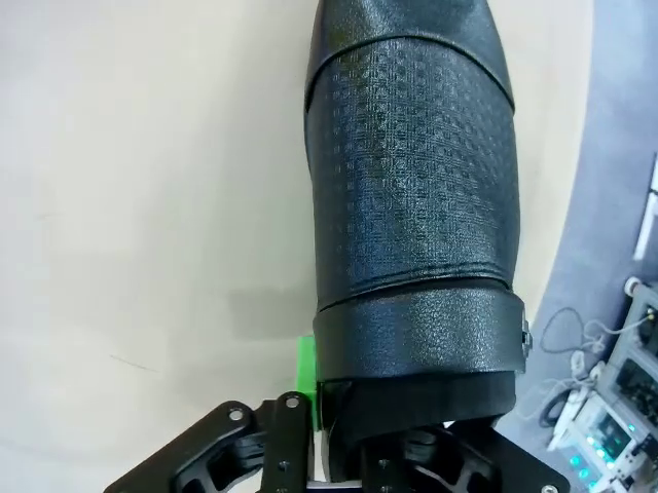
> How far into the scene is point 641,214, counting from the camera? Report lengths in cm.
It's roughly 127.2 cm from the lens.
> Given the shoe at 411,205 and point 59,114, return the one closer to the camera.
The shoe at 411,205 is closer to the camera.
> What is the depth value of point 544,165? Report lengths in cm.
I'd say 17.0 cm.
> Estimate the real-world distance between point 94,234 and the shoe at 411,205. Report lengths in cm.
My estimate is 14.6 cm.
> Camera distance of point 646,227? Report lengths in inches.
Estimated at 51.0 in.
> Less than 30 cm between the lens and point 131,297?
yes
